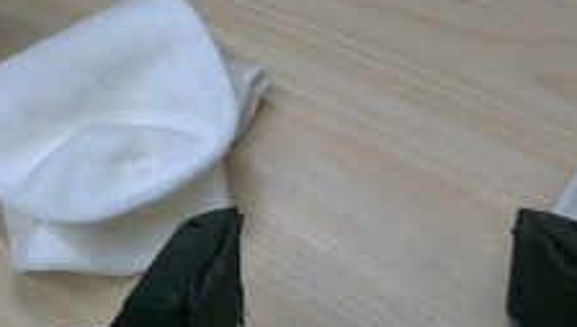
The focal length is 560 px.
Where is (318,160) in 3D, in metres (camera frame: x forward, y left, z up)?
(0.170, -0.009, 0.001)

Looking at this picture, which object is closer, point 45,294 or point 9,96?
point 45,294

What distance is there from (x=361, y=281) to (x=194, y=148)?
61mm

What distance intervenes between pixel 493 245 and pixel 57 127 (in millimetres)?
130

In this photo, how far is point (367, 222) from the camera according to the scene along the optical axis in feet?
0.504

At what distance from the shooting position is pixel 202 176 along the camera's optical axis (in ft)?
0.518

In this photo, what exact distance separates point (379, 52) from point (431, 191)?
0.206 feet

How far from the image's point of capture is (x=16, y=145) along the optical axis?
0.169m

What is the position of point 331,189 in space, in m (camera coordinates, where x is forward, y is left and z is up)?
(0.163, -0.013, -0.008)

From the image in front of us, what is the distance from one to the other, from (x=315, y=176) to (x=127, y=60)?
0.069m

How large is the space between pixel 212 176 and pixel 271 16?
0.086 metres

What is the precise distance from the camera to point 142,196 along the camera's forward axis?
0.477ft

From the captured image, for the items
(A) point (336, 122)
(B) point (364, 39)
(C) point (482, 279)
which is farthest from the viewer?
(B) point (364, 39)

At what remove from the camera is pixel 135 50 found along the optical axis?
0.590 feet

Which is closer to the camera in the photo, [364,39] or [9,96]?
[9,96]

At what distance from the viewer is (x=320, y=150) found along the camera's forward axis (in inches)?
6.79

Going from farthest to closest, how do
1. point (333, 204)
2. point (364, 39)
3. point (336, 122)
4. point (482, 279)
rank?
point (364, 39) → point (336, 122) → point (333, 204) → point (482, 279)

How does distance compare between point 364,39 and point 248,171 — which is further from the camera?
point 364,39

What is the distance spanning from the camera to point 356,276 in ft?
0.469

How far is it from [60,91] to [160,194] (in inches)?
2.10

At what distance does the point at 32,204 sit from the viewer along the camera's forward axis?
5.95 inches

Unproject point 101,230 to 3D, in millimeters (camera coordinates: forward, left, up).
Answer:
(152, 50, -18)

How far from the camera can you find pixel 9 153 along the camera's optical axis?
16.7cm
